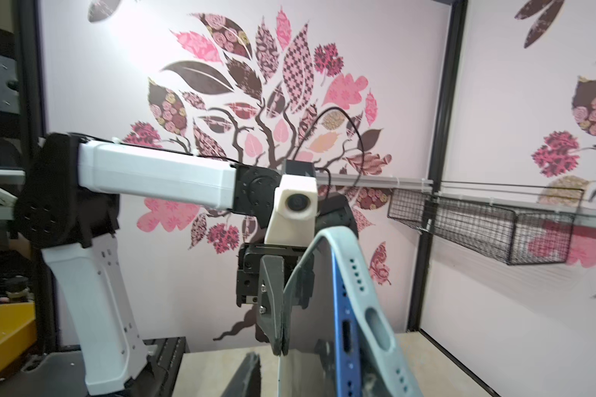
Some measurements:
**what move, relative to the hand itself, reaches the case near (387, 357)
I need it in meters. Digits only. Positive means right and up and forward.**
[0.026, 0.018, -0.011]

